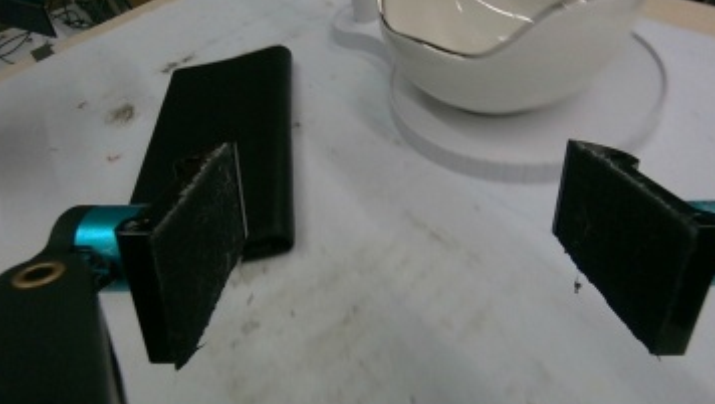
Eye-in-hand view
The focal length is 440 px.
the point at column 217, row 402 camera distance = 189 millimetres
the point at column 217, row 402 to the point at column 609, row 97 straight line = 256 millimetres
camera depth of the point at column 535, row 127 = 240 millimetres
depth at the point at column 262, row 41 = 392 millimetres
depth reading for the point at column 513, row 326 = 185 millimetres
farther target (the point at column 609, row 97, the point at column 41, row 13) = The point at column 41, row 13
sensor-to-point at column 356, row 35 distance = 344 millimetres
